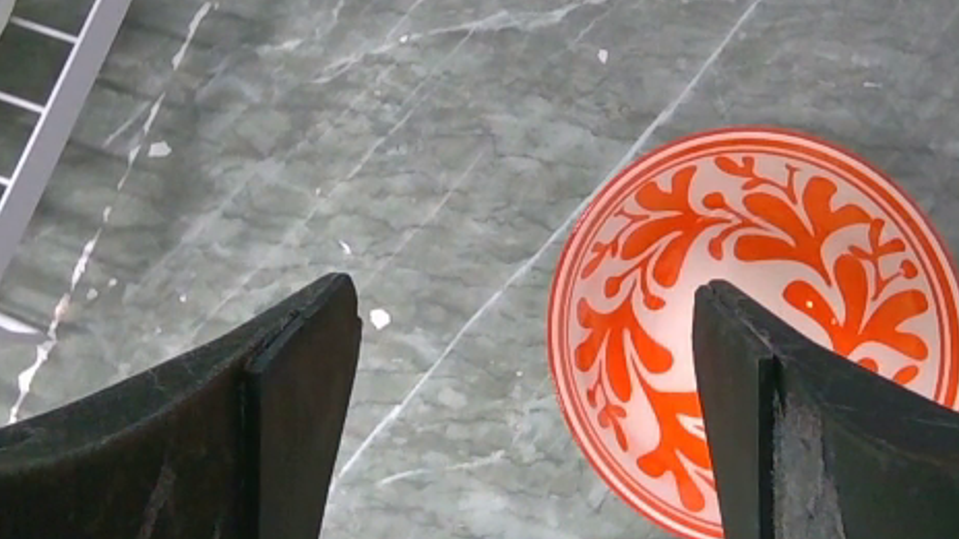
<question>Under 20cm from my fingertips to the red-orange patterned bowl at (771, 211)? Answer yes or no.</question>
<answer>yes</answer>
